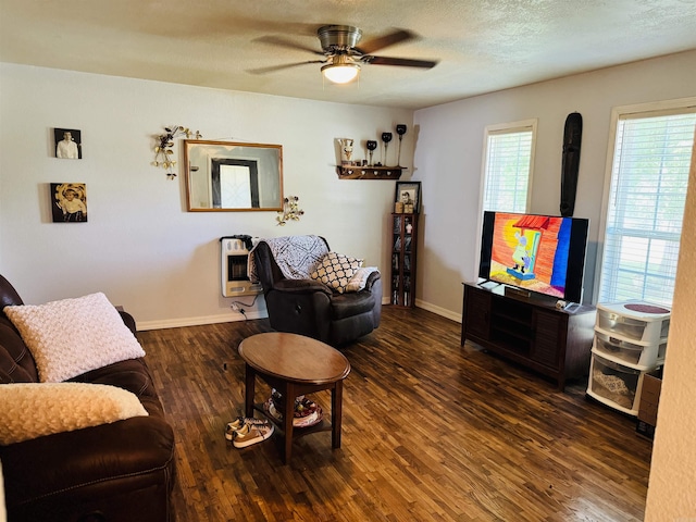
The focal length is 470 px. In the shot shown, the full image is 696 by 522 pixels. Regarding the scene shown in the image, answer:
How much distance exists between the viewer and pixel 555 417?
118 inches

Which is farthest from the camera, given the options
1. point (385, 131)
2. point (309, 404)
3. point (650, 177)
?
point (385, 131)

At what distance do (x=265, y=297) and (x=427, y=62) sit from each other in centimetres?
256

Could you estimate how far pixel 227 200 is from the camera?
15.5ft

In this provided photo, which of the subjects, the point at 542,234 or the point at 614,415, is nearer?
the point at 614,415

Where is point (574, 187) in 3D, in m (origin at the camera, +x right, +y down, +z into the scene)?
(1.82, -0.59, 3.74)

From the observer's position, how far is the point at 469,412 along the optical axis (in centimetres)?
304

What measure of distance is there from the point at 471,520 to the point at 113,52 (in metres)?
3.66

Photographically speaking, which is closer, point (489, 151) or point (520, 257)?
point (520, 257)

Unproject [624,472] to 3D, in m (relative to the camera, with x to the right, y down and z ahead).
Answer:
(1.43, 1.09, 2.41)

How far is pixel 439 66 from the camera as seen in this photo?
3.54 meters

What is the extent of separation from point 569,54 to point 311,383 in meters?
2.75

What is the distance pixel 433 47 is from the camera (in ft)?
10.0

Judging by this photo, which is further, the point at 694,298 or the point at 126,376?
the point at 126,376

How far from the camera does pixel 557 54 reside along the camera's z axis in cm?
316

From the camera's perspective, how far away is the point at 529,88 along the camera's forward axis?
13.5 feet

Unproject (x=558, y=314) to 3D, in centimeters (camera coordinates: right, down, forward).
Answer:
(151, 39, 335)

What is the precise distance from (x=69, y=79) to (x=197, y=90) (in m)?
1.06

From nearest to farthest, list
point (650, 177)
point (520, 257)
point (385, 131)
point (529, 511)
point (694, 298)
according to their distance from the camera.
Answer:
point (694, 298), point (529, 511), point (650, 177), point (520, 257), point (385, 131)

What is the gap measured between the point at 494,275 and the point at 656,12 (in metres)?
2.25

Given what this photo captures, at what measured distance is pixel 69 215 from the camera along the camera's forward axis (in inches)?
161

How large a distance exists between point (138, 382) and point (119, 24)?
204 centimetres

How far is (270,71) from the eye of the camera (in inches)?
149
